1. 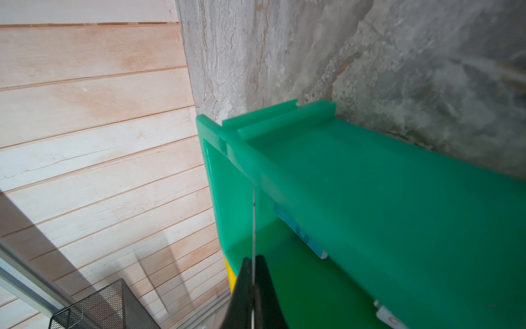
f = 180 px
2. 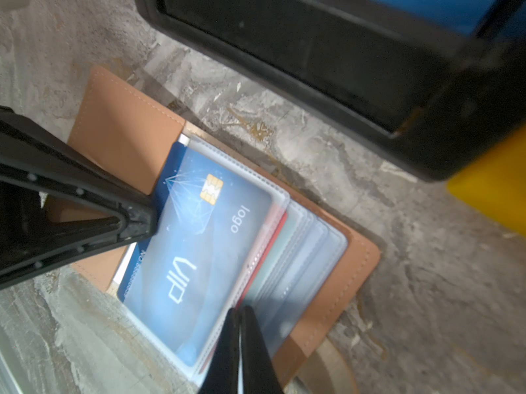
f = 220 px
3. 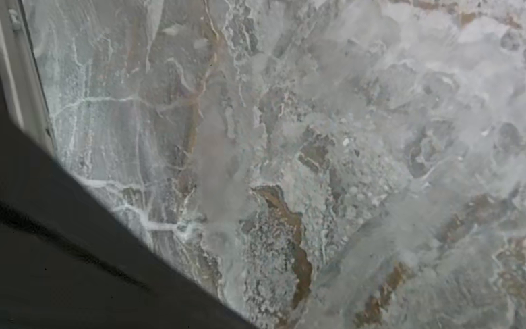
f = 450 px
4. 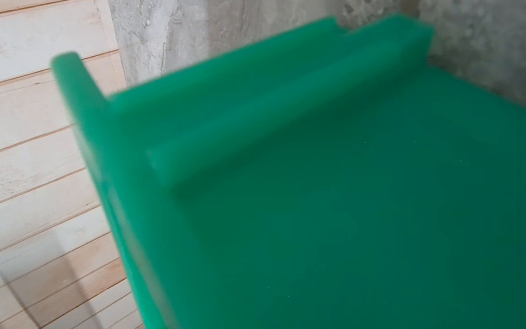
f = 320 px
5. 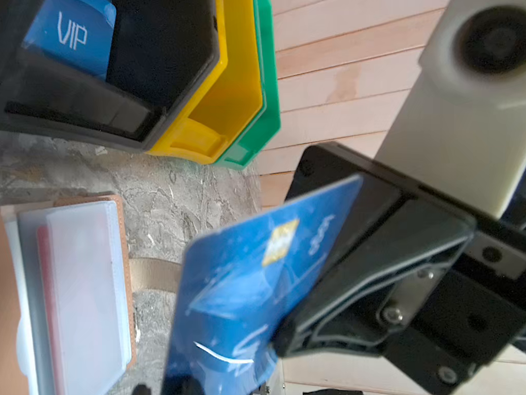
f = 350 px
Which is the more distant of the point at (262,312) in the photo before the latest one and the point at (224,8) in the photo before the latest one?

the point at (224,8) in the photo before the latest one

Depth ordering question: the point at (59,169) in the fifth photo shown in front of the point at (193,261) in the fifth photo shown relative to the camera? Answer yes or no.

no

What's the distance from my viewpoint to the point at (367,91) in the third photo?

15.2 cm

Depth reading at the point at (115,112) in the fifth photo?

15.4 cm

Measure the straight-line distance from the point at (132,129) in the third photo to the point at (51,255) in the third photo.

14.9 cm

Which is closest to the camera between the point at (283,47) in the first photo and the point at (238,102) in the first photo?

the point at (283,47) in the first photo

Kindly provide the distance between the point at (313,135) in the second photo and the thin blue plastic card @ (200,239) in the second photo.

6.6 cm

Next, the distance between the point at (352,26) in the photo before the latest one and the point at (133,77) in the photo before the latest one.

28.3 cm

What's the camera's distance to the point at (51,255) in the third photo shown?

8.0 cm

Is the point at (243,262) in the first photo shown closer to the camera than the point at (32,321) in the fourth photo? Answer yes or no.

yes

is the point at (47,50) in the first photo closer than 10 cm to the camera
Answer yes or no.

no

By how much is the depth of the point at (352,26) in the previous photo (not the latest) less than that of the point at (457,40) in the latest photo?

4.8 cm

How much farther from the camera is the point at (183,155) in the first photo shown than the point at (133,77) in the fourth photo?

11.5 cm

